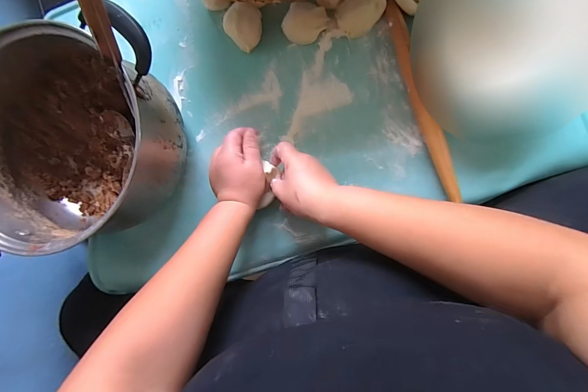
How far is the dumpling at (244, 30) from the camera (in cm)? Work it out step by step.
Edges: (245, 2), (245, 52)
True span ≈ 7.1 cm
Span in the image = 52 − 2 = 50 px
Focal length ≈ 320 px
Distance from the camera = focal length × true span / span in the image = 320 × 7.1 / 50 = 45.4 cm
